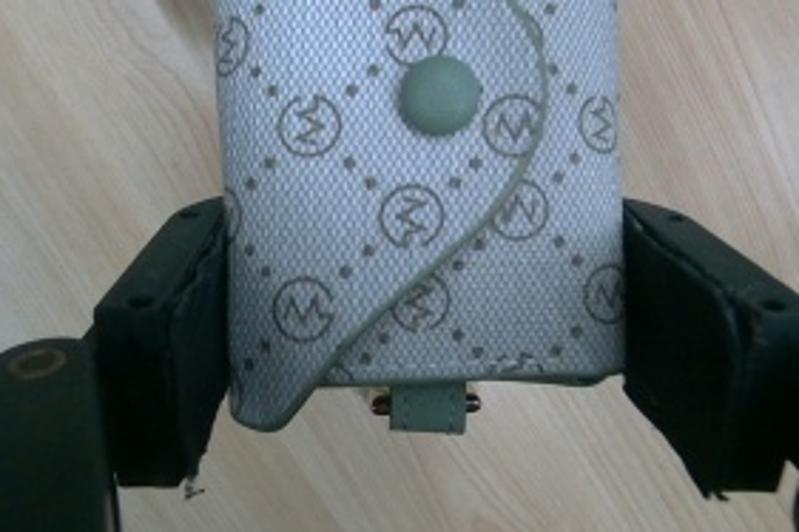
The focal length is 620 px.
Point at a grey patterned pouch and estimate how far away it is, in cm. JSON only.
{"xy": [413, 126], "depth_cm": 8.1}
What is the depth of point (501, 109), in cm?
8.2
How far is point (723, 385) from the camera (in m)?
0.069
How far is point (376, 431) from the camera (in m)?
0.247
